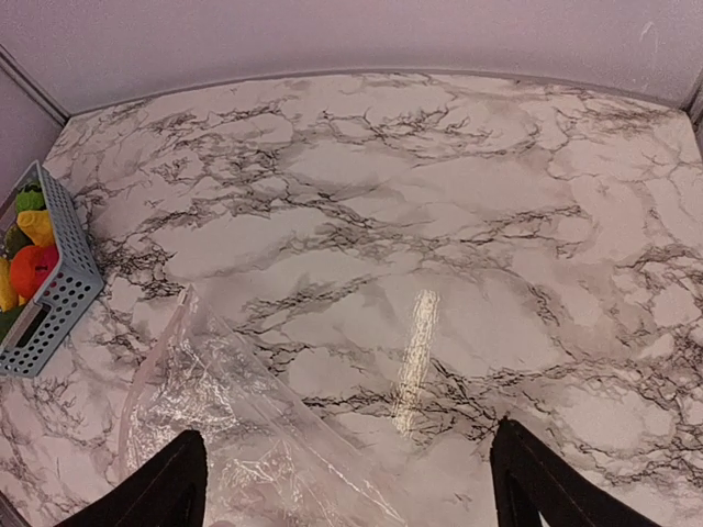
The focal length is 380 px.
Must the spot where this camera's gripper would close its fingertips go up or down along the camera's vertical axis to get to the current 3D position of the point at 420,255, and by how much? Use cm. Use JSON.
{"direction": "up", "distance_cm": 5.6}

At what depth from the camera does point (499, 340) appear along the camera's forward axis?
11.18 inches

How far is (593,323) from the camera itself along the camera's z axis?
0.874 feet

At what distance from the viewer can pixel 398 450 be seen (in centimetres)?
26.9

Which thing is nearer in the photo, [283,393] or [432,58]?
[283,393]

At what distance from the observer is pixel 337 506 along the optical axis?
0.260m

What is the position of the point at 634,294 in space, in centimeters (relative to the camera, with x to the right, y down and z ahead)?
(25.7, 3.0, 26.4)

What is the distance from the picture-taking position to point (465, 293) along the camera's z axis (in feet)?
1.005

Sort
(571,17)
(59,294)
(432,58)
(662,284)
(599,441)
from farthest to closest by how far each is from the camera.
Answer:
(432,58) → (59,294) → (571,17) → (662,284) → (599,441)

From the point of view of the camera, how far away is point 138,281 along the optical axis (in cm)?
40.1

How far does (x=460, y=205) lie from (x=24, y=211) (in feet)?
1.975

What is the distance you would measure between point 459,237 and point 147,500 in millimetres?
311

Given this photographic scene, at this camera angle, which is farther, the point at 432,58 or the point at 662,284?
the point at 432,58

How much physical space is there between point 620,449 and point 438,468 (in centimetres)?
15.2

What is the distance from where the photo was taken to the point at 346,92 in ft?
1.437

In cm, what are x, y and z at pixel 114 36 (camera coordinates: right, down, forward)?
(-37.6, -36.9, 47.2)

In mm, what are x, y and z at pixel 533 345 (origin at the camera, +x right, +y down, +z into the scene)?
(154, 69, 275)

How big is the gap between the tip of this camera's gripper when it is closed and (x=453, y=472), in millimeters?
210

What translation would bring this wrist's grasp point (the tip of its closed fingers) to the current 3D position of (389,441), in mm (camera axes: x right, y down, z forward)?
(36, 91, 180)

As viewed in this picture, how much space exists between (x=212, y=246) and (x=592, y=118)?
0.448 metres

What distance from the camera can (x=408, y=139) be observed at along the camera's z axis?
38.5 centimetres

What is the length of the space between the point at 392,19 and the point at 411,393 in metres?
0.406

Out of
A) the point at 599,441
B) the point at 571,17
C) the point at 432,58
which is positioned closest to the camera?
the point at 599,441

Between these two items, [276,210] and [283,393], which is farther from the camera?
[276,210]

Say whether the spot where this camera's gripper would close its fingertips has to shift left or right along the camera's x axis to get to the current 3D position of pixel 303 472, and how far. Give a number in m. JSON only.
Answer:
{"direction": "left", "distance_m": 0.033}

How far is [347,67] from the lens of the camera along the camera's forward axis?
0.469 meters

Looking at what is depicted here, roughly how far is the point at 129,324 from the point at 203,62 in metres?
0.405
